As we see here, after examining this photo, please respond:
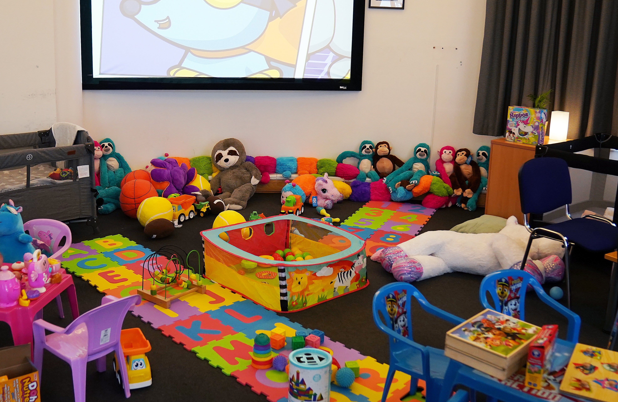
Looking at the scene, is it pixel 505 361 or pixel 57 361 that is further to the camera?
pixel 57 361

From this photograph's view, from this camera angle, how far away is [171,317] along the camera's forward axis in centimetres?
315

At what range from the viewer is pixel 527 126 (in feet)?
15.5

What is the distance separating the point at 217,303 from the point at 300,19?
3.15m

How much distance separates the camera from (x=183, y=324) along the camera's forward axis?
3083 millimetres

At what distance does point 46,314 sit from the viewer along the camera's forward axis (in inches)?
125

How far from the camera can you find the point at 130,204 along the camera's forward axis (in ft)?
15.8

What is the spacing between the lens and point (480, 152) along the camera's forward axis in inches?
220

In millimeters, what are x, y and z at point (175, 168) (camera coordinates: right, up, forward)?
(-1139, 275, 5084)

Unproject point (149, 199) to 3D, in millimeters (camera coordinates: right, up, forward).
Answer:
(-1227, 10, 4581)

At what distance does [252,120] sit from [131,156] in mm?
1168

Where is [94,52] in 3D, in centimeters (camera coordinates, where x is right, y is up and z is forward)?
(-188, 131, 515)

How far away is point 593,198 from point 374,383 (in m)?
2.68

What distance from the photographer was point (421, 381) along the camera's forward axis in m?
2.55

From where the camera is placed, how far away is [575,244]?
3862 millimetres

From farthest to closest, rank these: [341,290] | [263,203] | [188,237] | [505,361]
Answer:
[263,203], [188,237], [341,290], [505,361]

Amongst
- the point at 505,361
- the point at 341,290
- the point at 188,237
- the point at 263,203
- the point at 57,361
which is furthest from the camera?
the point at 263,203

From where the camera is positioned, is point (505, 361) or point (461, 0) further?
point (461, 0)

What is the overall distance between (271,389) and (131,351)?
0.61 m

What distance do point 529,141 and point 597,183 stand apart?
1.89 ft

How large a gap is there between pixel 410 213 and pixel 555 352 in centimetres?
322

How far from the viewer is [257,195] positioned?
5637mm
